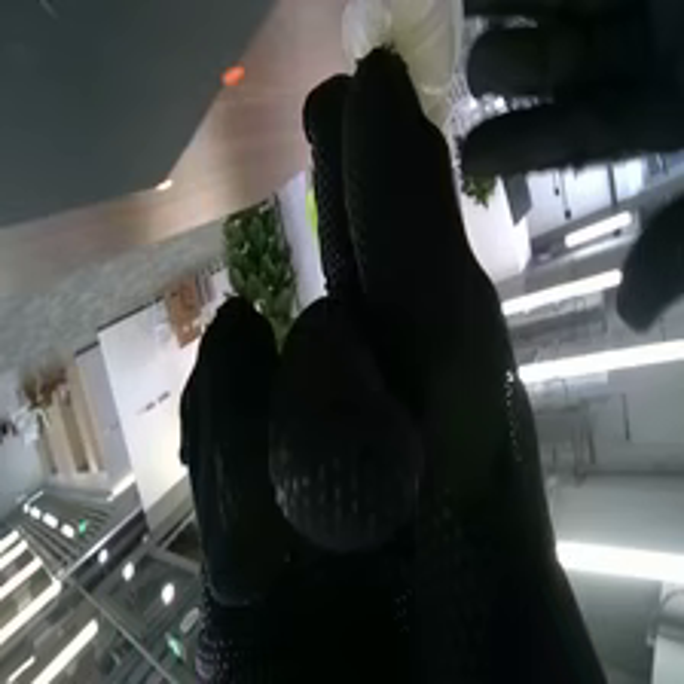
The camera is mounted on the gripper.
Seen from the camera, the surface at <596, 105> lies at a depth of 19 centimeters.
